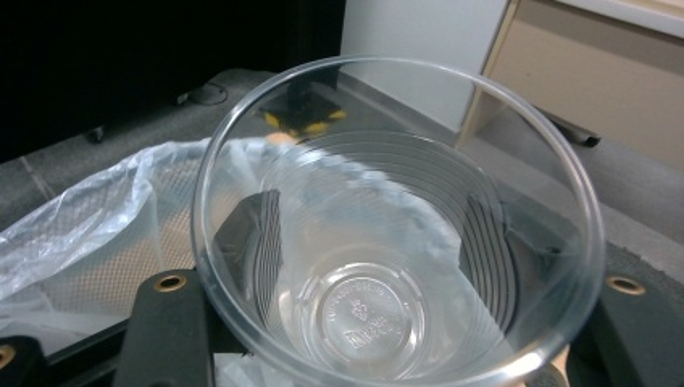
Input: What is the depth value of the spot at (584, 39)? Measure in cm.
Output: 113.8 cm
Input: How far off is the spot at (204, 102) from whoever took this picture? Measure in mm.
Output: 1819 mm
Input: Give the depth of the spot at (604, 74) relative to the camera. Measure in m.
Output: 1.147 m
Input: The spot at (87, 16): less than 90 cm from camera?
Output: No
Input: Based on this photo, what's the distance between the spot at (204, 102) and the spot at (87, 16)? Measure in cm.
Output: 60.4 cm
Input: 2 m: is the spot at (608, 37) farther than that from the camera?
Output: No
